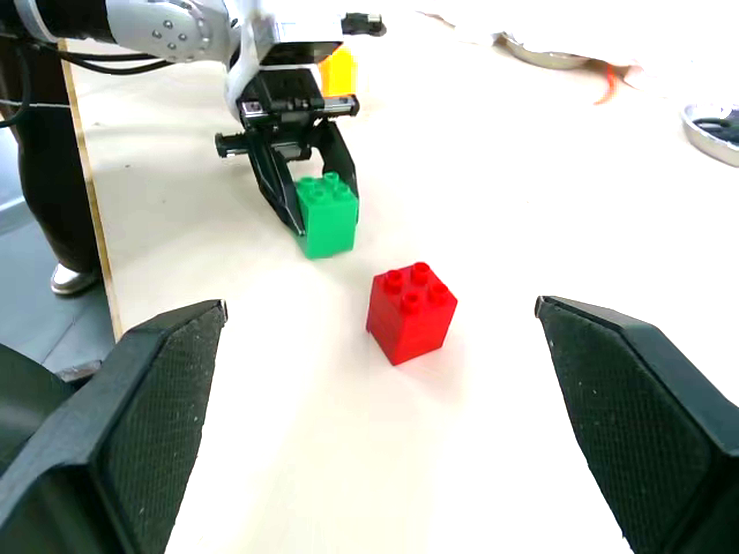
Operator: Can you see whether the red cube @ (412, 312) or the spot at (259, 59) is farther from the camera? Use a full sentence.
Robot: In this photo, of the red cube @ (412, 312) and the spot at (259, 59), the more distant one is the spot at (259, 59).
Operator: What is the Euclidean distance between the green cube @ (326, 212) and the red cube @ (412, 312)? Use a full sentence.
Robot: Taking depth into account, the green cube @ (326, 212) and the red cube @ (412, 312) are 90 mm apart.
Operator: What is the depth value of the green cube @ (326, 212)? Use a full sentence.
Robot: Looking through the camera, the green cube @ (326, 212) is about 265 mm away.
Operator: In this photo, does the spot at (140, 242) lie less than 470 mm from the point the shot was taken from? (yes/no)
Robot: yes
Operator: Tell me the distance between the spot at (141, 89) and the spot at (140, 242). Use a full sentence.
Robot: The spot at (141, 89) and the spot at (140, 242) are 229 mm apart.
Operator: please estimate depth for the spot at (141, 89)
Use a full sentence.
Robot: The distance from the camera to the spot at (141, 89) comes out to 431 mm.
